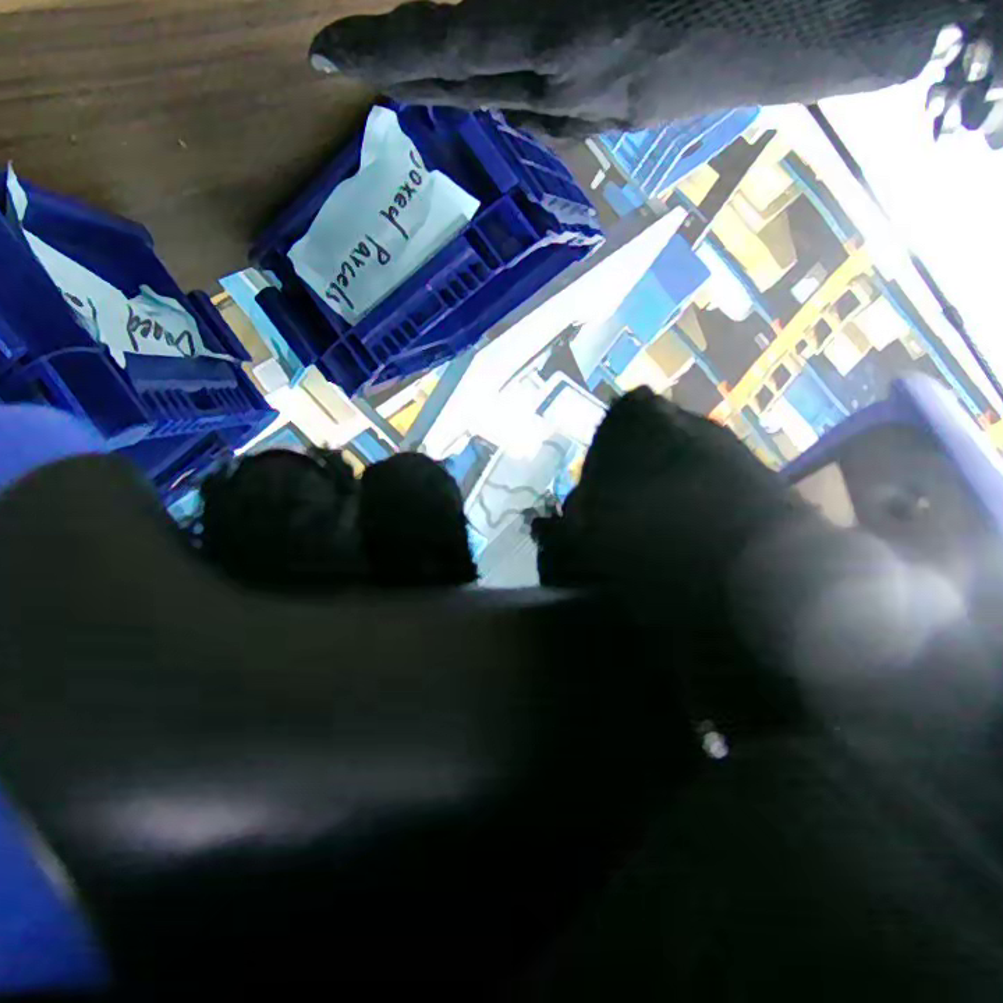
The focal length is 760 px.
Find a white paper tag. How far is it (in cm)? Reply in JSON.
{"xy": [399, 206], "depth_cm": 52.6}
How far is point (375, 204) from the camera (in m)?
0.53
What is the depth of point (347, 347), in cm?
58.4
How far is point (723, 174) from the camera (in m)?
1.10
